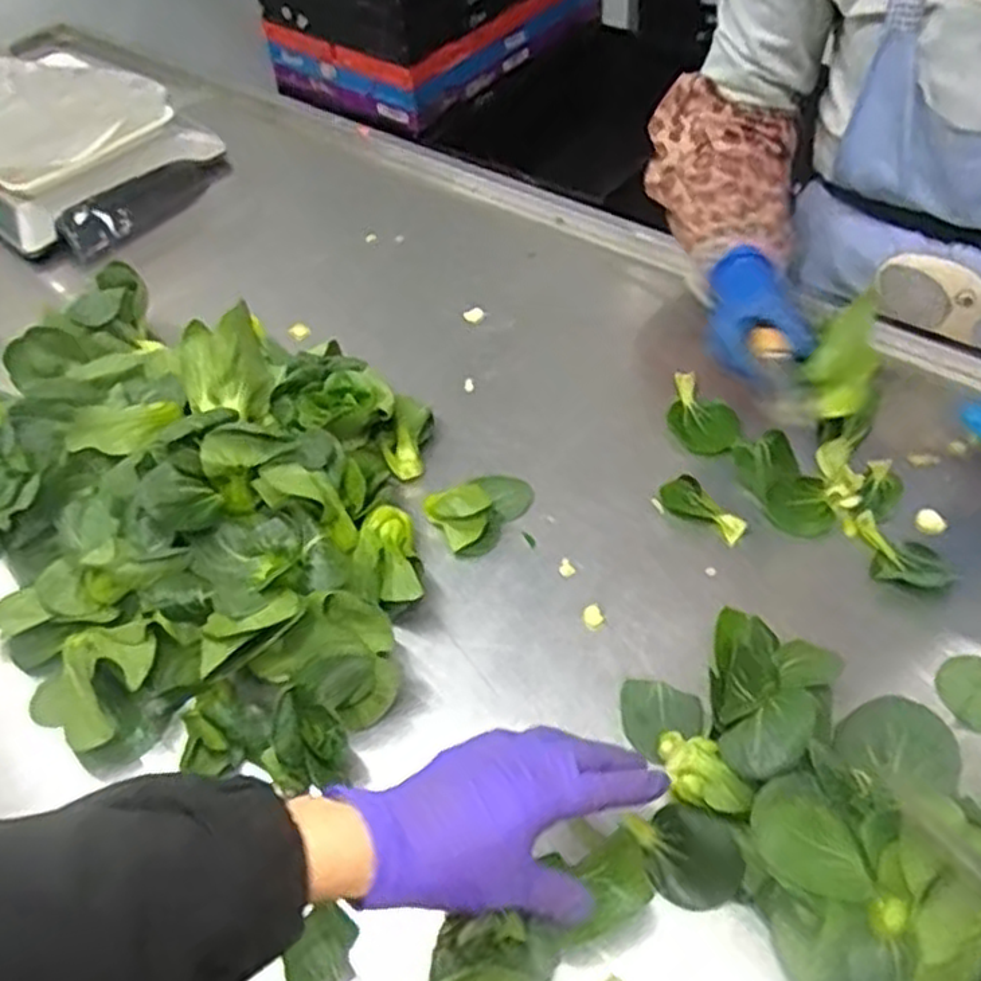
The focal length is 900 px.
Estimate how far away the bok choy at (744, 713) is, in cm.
58.9
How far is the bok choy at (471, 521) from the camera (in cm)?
74.2
